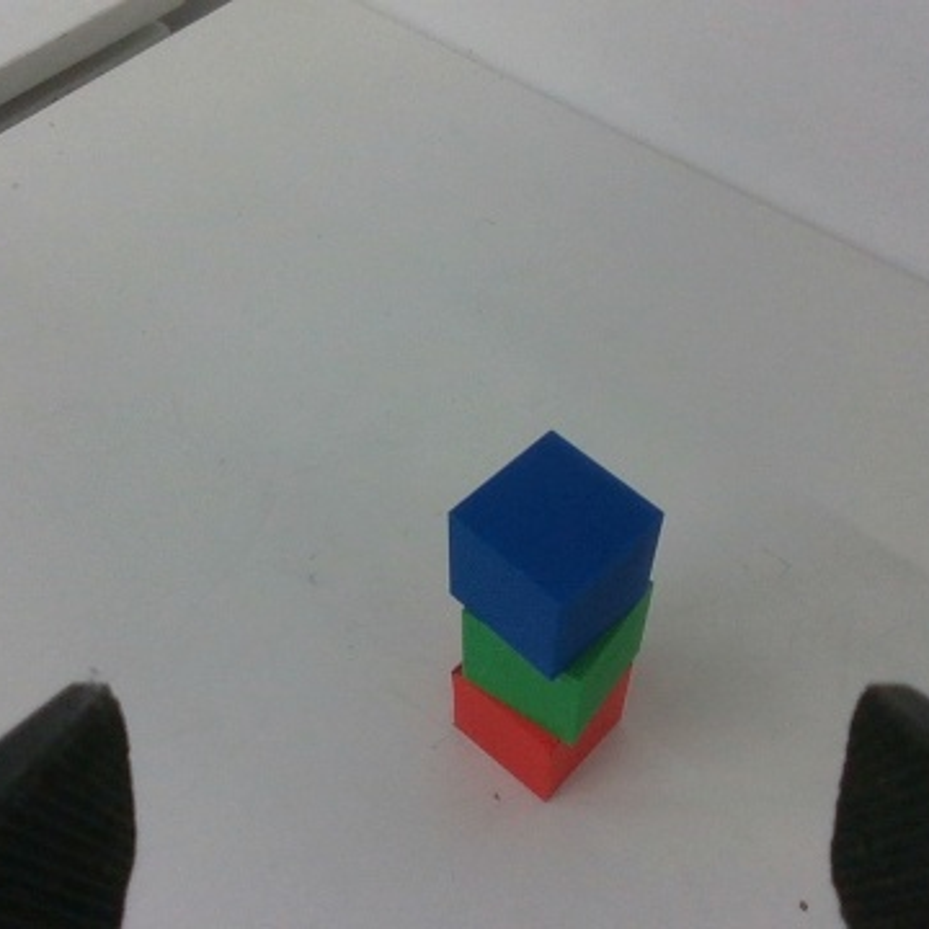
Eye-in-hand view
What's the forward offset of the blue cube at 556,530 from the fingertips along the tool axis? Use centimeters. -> 24.1 centimeters
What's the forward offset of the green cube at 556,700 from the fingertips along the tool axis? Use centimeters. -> 25.4 centimeters
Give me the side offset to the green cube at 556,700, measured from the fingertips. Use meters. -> right: 0.039 meters
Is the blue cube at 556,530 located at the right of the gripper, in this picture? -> yes
